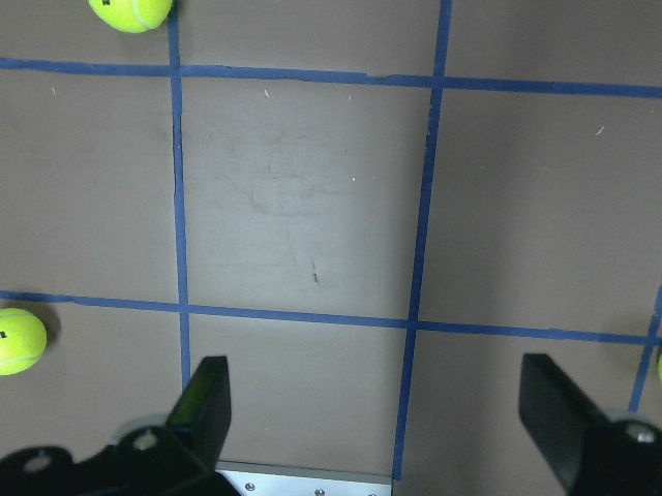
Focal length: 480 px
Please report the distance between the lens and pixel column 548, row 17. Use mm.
413
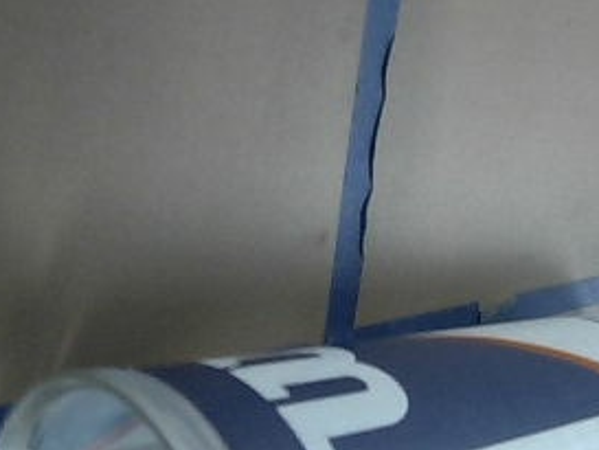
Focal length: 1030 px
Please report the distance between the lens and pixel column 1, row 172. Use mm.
175
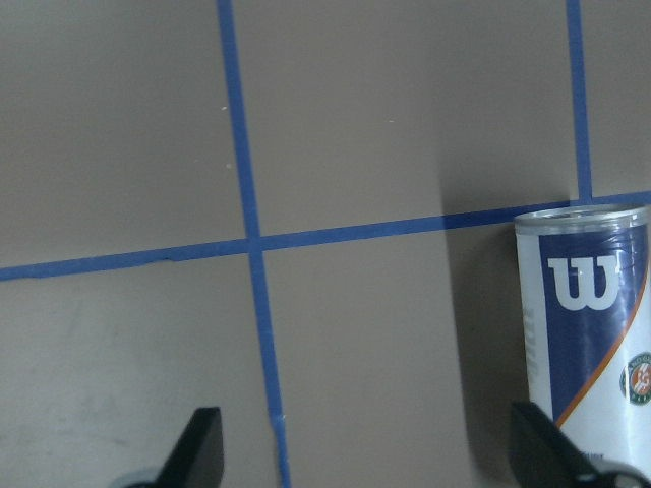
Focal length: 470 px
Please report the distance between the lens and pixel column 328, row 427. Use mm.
336
